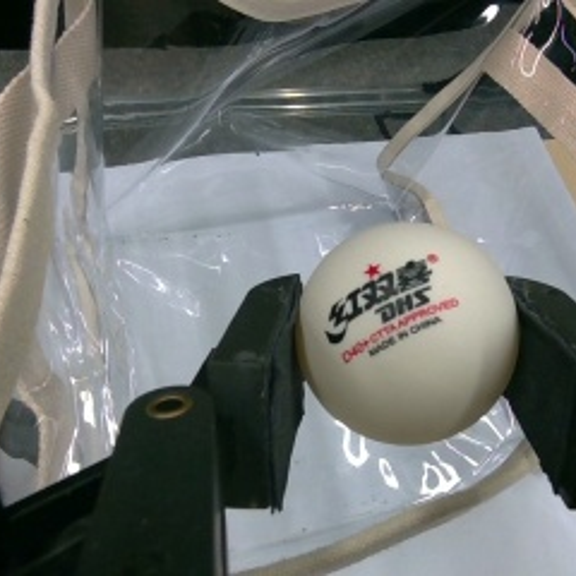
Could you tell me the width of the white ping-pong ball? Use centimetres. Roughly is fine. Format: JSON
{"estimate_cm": 4}
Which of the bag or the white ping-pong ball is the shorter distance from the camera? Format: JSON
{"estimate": "white ping-pong ball"}
